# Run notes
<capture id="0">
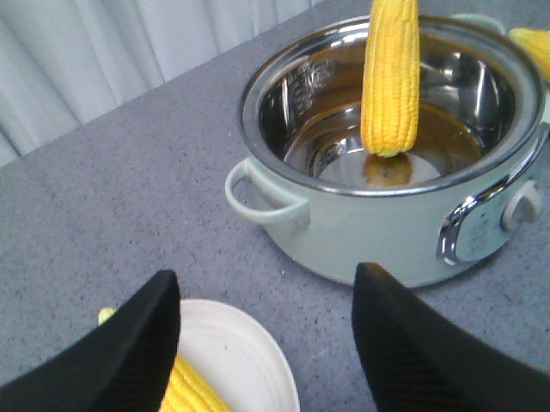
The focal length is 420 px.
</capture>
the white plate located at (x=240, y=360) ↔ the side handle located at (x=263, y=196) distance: 13.5 centimeters
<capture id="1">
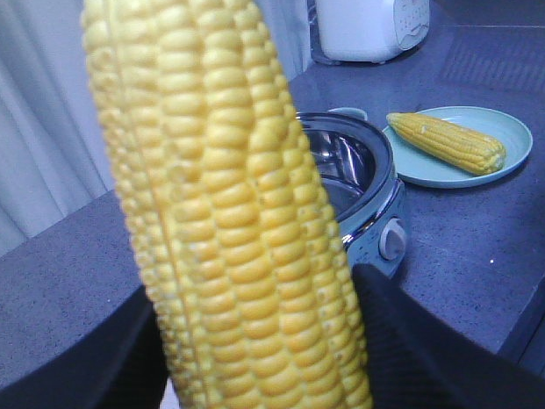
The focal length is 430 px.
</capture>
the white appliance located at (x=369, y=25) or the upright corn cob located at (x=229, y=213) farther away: The white appliance
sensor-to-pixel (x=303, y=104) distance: 87.6 centimeters
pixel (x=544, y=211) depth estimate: 48.7 centimeters
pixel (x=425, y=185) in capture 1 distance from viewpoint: 56.1 centimeters
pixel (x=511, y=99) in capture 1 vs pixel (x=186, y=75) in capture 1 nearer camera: Pixel (x=186, y=75) in capture 1
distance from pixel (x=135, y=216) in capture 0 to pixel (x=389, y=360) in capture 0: 44.3 centimeters
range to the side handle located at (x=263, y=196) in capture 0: 34.4 centimeters
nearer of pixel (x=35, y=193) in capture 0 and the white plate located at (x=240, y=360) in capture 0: The white plate located at (x=240, y=360) in capture 0
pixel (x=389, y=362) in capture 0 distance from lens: 9.3 centimeters
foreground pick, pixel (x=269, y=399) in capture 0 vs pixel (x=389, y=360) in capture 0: Pixel (x=389, y=360) in capture 0
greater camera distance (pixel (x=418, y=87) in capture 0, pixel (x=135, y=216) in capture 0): Pixel (x=135, y=216) in capture 0
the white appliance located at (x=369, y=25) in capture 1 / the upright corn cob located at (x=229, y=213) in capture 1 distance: 88.3 centimeters
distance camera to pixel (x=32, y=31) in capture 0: 56.7 centimeters
